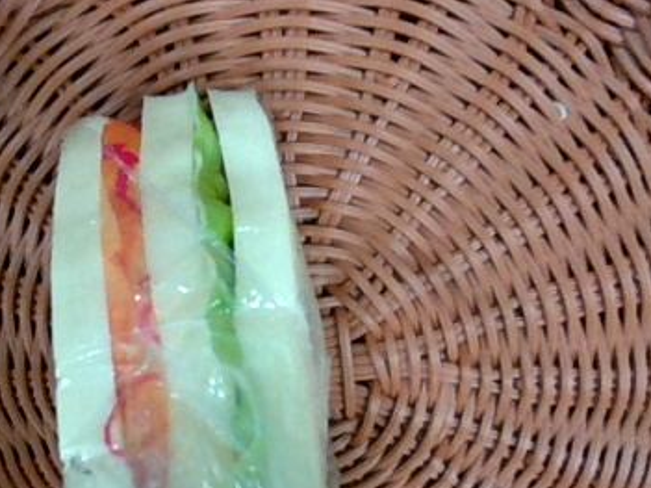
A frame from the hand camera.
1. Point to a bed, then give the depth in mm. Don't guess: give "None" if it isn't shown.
None
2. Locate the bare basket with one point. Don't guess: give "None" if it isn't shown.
None
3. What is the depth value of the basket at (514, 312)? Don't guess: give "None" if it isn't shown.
~187 millimeters
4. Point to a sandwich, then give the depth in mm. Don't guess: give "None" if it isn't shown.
(188, 385), 117 millimeters
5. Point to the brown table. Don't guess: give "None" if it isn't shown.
None
